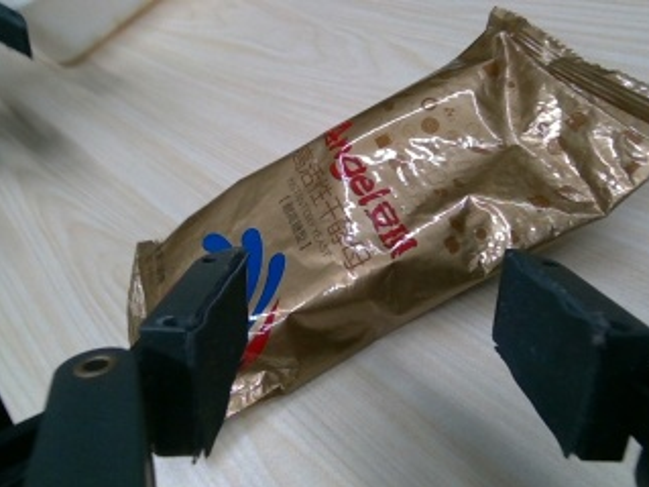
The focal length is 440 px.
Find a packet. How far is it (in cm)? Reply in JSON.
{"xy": [407, 214], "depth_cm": 14.3}
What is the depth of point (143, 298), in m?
0.173
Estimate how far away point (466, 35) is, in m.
0.233
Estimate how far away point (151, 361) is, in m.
0.067
